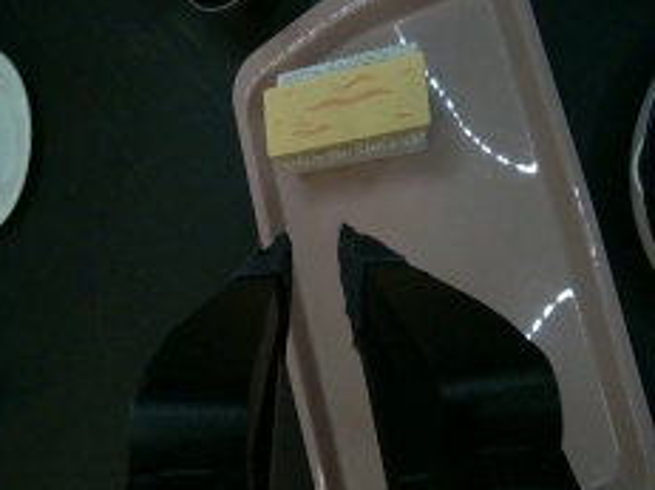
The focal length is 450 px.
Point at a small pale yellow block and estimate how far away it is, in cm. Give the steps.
Position in the image: (389, 97)
Edge pixels: (267, 123), (425, 89)
Span in the image = √((425 - 267)² + (123 - 89)²) = 162 px
Actual span ≈ 7.0 cm
Depth = focal length × actual span / span in the image = 450 × 7.0 / 162 = 19.4 cm
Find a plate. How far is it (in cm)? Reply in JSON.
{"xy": [497, 208], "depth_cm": 20.3}
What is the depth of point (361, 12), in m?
0.22
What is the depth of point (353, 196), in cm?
22.5
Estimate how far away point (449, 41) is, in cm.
21.4
